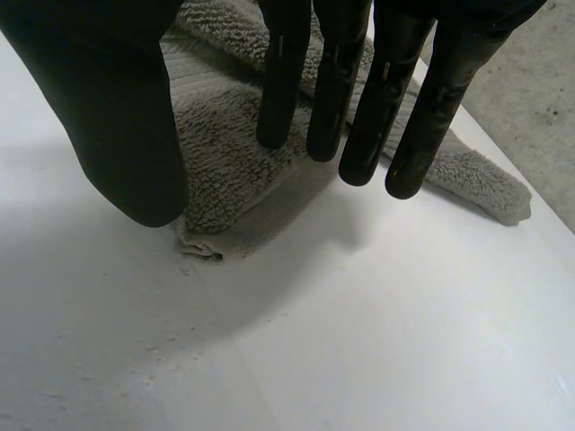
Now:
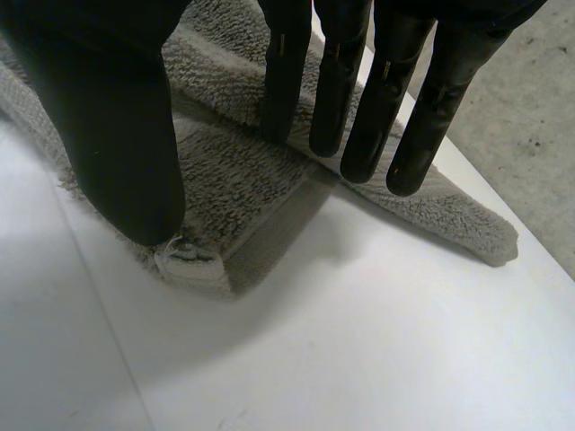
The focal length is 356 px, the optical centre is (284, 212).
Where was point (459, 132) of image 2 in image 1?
[475, 102]
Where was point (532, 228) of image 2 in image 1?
[546, 197]
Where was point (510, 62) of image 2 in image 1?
[531, 29]
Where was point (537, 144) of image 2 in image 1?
[555, 112]
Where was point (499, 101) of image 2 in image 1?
[517, 69]
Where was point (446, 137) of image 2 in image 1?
[463, 108]
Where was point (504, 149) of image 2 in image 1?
[521, 119]
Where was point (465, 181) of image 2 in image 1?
[481, 151]
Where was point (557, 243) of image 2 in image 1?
[571, 212]
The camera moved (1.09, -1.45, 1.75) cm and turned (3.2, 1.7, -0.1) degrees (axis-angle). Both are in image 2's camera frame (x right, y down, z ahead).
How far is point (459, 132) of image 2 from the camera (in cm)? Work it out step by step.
Match in image 1: (475, 102)
Lens distortion: small
Corrected for the turn = (475, 102) rotated by (-3.2, -1.7, 0.1) degrees = (459, 125)
Parallax in y = 125 − 132 = -7 px, too small to triangulate
Estimated depth ≈ 52.7 cm
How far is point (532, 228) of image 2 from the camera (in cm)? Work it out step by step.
Match in image 1: (546, 197)
Lens distortion: small
Corrected for the turn = (546, 197) rotated by (-3.2, -1.7, 0.1) degrees = (530, 217)
Parallax in y = 217 − 228 = -11 px
Pixels from centre = 217 − 212 = 5 px
Depth = (focal length × move down − pixels from centre × move ahead) ÷ parallax = (356 × (-1.45) − 5 × 1.75) ÷ (-11) = (-516.2 − 8.75) ÷ (-11) = -524.95 ÷ (-11) = 47.7 cm
